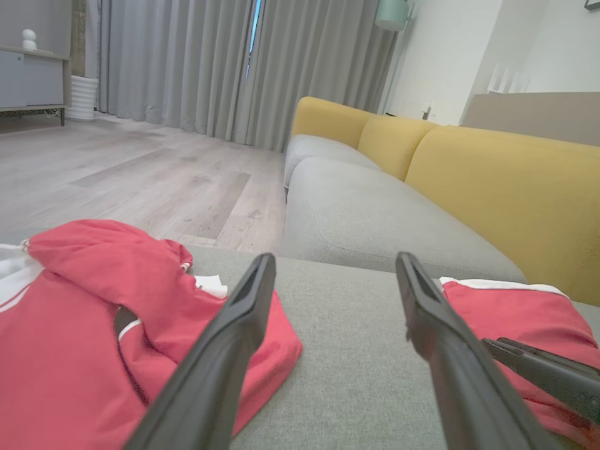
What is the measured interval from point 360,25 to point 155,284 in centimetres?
373.2

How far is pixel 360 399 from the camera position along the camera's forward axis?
0.22 m

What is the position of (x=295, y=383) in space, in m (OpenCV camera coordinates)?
(-0.003, 0.121, 0.228)

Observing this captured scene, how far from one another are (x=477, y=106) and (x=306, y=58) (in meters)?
2.18

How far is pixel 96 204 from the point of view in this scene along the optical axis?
4.349ft

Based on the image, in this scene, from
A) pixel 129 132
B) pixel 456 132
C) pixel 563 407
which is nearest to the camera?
pixel 563 407

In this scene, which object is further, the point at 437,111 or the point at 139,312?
the point at 437,111

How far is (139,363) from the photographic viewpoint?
0.610 ft

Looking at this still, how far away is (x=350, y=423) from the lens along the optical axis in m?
0.20

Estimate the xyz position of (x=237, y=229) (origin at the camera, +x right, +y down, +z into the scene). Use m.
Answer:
(-0.268, 0.023, 1.376)

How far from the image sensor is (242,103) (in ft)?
11.20

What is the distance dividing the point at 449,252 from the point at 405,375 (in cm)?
48.6

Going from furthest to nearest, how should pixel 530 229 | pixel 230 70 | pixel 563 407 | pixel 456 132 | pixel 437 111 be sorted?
pixel 230 70 → pixel 437 111 → pixel 456 132 → pixel 530 229 → pixel 563 407

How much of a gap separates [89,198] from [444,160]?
4.995 ft

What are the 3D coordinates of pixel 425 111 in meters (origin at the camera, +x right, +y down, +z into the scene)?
(0.939, -0.848, 2.220)

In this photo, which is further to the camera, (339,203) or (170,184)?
(170,184)

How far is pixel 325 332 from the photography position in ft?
0.95

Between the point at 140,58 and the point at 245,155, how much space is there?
152.2 cm

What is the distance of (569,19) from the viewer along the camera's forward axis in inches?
54.64

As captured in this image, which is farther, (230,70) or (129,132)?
(230,70)

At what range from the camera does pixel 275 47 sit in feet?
10.66

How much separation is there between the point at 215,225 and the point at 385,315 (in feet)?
3.76

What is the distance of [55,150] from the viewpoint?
1865mm
